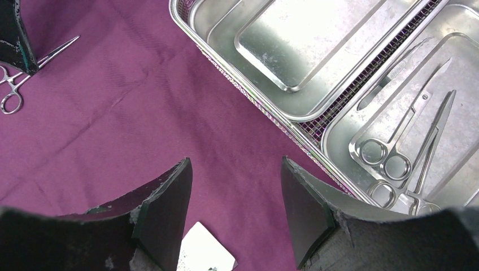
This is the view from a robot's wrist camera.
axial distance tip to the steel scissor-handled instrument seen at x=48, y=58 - 7.0 inches
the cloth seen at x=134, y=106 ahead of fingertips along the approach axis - 4.7 inches
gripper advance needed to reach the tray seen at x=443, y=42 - 6.1 inches
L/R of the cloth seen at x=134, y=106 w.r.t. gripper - left
